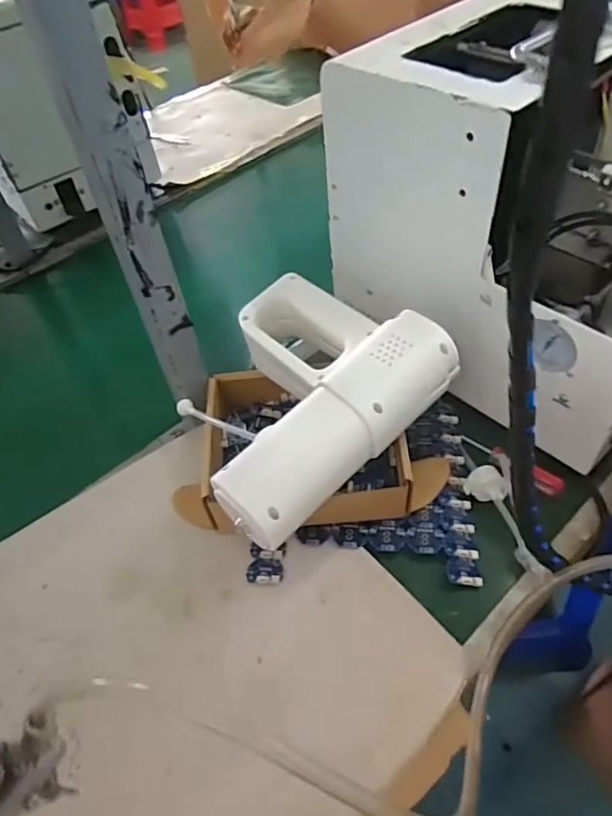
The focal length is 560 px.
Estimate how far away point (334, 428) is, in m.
0.415
